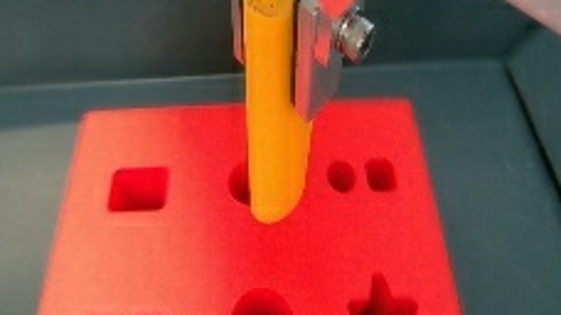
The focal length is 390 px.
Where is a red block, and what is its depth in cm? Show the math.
Location: (161, 271)
Endpoints: (47, 281), (451, 281)
Apparent size = 451 - 47 = 404 px
Actual size ~ 22.6 cm
Distance = focal length * actual size / apparent size = 390 * 22.6 / 404 = 21.8 cm
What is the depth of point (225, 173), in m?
0.244
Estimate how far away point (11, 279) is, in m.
0.265
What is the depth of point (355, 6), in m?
0.113
